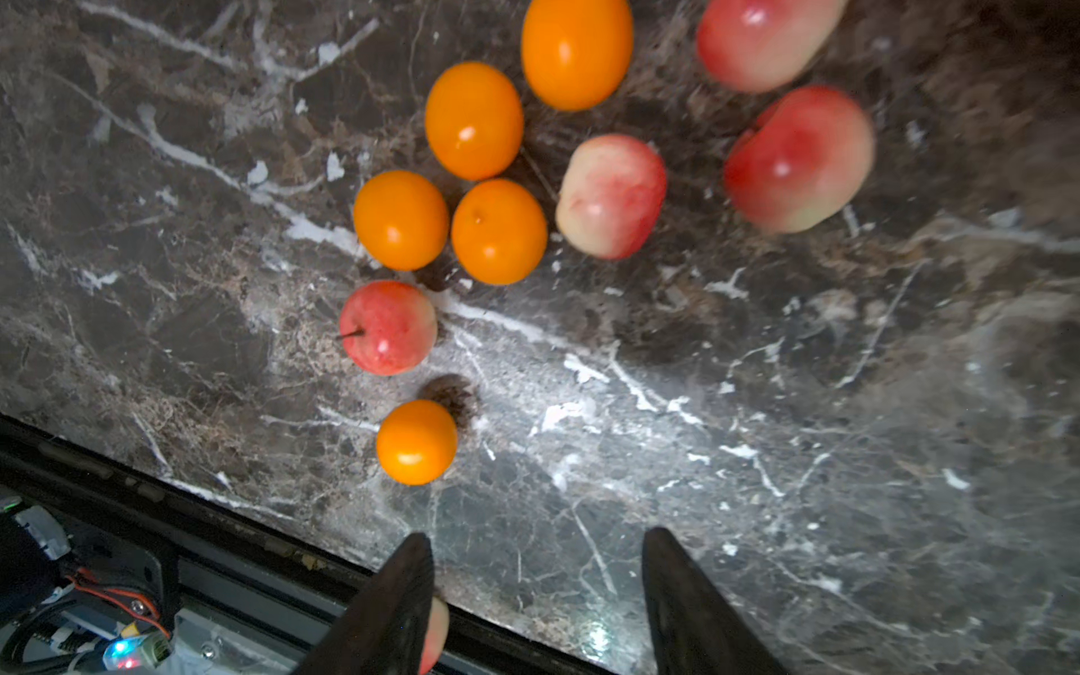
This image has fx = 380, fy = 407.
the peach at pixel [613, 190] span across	3.0 centimetres
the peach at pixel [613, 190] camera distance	10.8 centimetres
